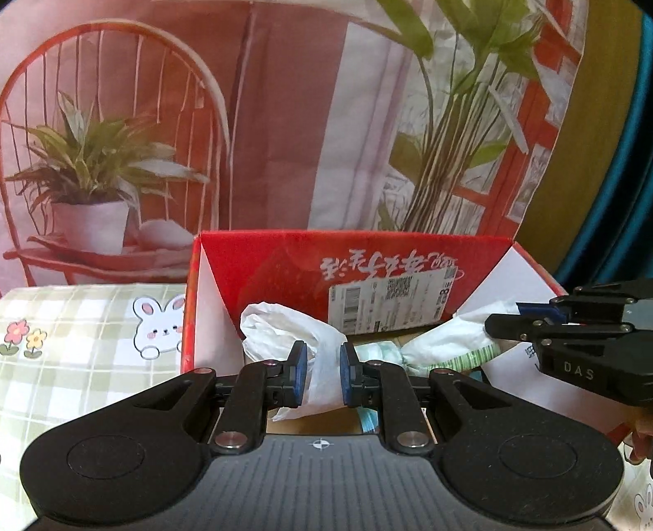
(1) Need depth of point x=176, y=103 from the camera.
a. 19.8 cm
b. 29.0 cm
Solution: b
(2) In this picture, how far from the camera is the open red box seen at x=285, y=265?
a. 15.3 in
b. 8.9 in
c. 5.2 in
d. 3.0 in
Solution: b
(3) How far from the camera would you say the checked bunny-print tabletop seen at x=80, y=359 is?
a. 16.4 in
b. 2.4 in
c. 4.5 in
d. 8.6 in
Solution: d
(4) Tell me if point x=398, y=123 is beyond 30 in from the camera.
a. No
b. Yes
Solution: a
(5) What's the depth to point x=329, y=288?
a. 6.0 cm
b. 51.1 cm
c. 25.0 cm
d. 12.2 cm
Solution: c
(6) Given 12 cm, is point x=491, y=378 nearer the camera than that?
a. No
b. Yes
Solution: a
